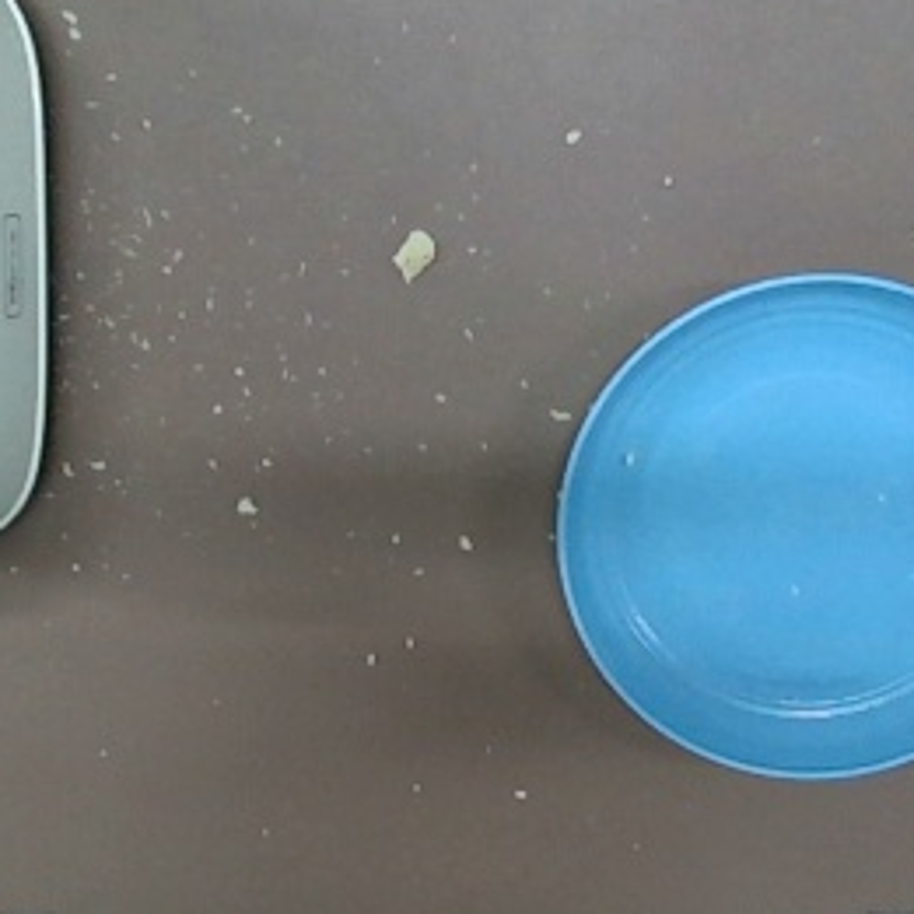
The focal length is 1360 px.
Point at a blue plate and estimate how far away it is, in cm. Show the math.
Position in the image: (817, 506)
Endpoints: (819, 278), (819, 775)
Apparent size = 775 − 278 = 497 px
Real size ≈ 19.7 cm
Depth = focal length × real size / apparent size = 1360 × 19.7 / 497 = 53.9 cm
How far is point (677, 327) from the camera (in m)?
0.506
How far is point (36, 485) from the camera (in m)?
0.546
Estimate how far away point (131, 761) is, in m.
0.567
